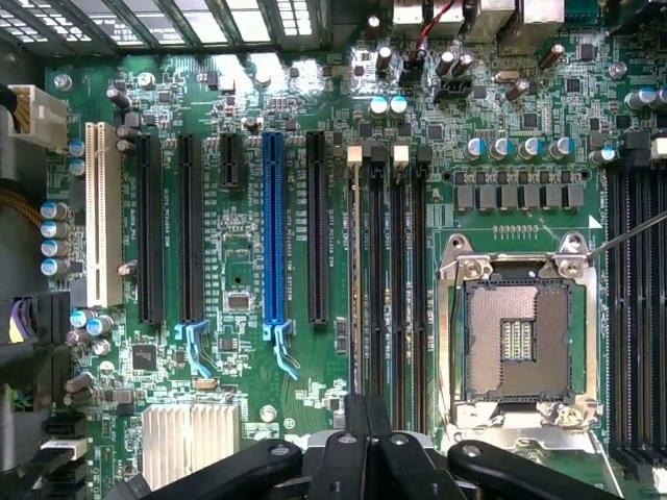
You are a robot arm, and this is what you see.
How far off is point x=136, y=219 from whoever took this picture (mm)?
It's about 201 millimeters away.
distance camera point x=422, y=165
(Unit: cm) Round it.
18 centimeters, roughly.
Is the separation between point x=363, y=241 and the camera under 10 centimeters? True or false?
false
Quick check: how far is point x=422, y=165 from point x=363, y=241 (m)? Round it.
Roughly 0.05 meters.
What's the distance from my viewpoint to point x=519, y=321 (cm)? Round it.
Close to 20 centimeters.
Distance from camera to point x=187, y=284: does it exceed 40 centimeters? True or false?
false
